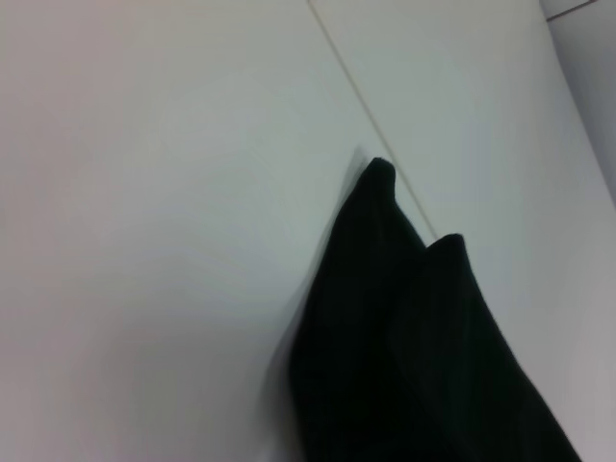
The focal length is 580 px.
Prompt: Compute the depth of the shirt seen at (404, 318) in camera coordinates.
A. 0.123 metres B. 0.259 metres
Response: B.

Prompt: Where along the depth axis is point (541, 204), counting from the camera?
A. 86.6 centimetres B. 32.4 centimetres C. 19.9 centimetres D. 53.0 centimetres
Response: D.

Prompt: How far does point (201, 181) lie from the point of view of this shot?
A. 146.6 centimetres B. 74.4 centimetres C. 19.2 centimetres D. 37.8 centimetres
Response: C.

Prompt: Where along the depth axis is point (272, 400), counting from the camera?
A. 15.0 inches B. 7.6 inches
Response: B.

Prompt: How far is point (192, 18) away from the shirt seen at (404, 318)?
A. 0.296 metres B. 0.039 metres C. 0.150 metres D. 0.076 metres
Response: C.

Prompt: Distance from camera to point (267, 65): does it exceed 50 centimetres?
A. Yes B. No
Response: B.

